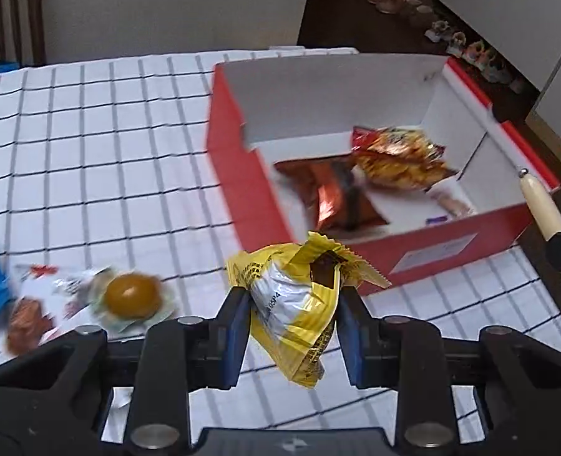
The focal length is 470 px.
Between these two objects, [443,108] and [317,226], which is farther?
[443,108]

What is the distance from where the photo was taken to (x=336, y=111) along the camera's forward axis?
0.51 meters

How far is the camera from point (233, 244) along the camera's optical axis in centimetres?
42.0

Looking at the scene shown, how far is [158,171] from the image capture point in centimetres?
45.6

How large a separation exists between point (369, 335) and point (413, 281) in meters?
0.33

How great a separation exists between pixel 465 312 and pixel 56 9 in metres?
1.19

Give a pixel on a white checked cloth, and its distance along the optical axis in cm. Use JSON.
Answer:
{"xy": [48, 158], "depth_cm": 43.9}

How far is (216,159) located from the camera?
1.465 ft

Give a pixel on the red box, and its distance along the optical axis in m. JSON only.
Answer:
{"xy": [248, 183], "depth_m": 0.364}

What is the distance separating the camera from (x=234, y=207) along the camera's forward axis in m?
0.42

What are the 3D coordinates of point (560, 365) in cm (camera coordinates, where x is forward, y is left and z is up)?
(7.7, -5.4, -2.8)

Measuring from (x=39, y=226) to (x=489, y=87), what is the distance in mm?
2254

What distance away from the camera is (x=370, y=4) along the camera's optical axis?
249.1 centimetres

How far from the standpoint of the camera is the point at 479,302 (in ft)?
1.39

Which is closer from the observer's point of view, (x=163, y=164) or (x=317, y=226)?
(x=317, y=226)

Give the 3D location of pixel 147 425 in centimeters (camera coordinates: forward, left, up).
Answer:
(6.6, 2.0, -3.1)

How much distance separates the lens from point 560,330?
41.4cm

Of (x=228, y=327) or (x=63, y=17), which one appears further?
(x=63, y=17)

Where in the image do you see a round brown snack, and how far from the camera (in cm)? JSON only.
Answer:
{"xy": [133, 294], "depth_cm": 34.2}

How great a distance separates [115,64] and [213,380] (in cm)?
53.8
